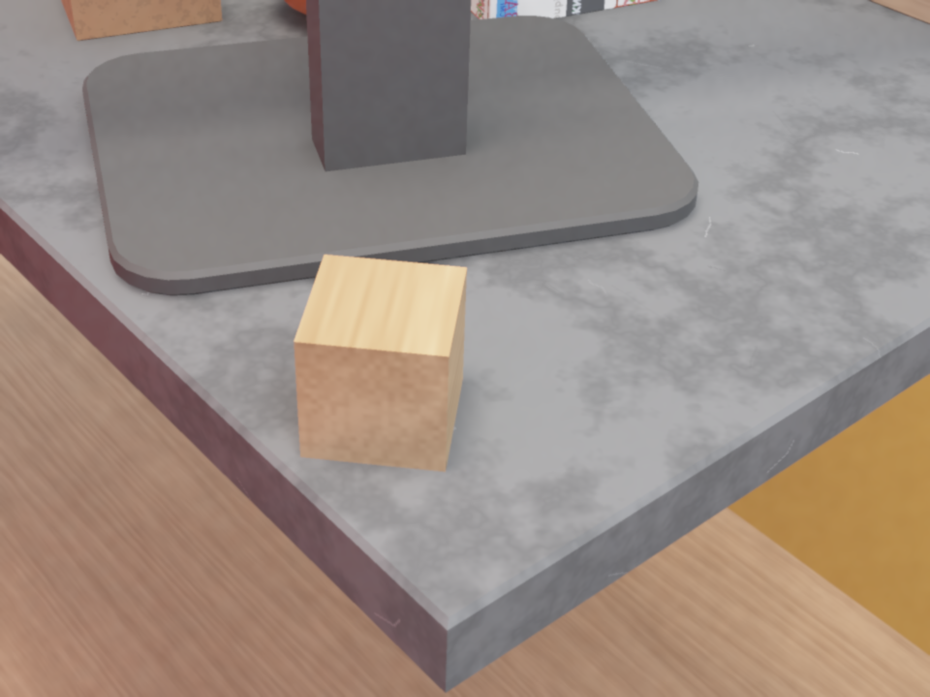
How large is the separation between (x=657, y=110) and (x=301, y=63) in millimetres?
152

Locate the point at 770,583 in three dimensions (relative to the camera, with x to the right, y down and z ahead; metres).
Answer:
(0.322, 0.248, 1.491)

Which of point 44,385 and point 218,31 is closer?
point 218,31

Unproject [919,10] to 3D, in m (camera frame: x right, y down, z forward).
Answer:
(0.215, -0.160, 0.669)

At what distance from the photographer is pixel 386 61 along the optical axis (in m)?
0.509

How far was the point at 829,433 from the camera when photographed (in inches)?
18.63

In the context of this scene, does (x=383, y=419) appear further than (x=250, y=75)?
No

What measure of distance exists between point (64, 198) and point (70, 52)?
12.2cm

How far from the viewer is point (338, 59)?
503 mm

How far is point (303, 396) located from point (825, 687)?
110.5 centimetres

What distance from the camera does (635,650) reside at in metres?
1.415

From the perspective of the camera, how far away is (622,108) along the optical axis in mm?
575

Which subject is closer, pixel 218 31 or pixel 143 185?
pixel 143 185

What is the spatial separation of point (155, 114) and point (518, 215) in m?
0.157

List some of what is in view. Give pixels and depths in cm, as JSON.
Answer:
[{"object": "block", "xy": [381, 362], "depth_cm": 39.4}]

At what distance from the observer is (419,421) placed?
40.6cm

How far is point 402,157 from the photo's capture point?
1.756 ft

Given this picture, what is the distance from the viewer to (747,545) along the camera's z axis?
1.534 metres
